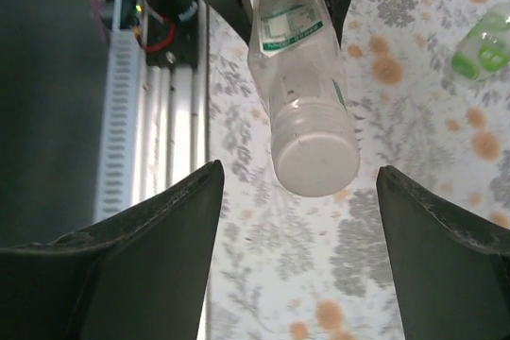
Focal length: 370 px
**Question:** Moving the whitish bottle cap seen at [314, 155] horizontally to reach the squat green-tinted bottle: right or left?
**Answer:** right

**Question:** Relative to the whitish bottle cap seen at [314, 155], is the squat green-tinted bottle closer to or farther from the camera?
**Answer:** farther

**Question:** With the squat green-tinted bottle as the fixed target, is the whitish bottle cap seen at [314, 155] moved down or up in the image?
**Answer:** up

